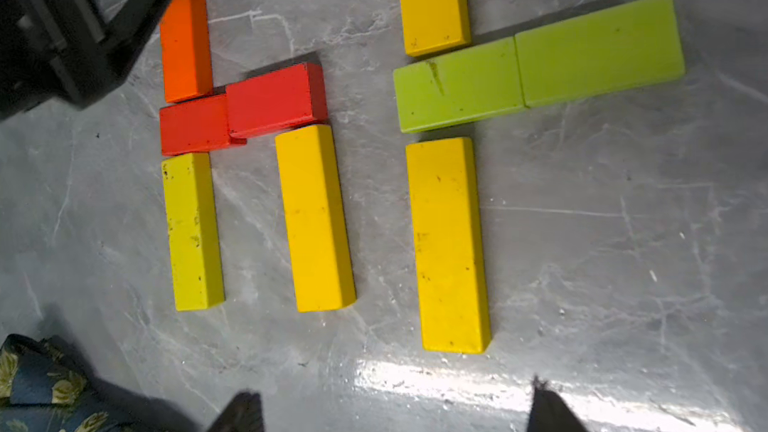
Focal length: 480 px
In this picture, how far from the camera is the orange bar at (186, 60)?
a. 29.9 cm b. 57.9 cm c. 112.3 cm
a. 29.9 cm
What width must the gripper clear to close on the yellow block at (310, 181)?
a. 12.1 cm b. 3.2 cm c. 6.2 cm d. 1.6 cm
b. 3.2 cm
